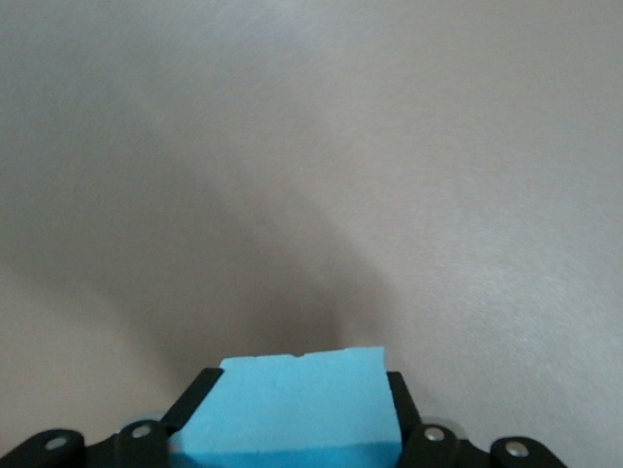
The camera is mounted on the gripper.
Q: Tell me the distance from the camera to the light blue block at column 293, row 415. Use inches. Roughly is fine. (Use "NOT_FOUND" if it's out of view.)
A: 5
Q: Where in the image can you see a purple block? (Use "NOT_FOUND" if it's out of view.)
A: NOT_FOUND
Q: Which lies at a shorter distance from the camera: the point at column 318, row 451 or the point at column 362, row 46?
A: point at column 318, row 451
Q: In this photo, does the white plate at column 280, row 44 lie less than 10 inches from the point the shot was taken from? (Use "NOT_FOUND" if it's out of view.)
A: NOT_FOUND
Q: What depth would a depth sensor at the camera report for the point at column 39, row 361? Use inches. Roughly is fine.
A: 8
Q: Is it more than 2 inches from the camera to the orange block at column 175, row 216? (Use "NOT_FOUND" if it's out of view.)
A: NOT_FOUND
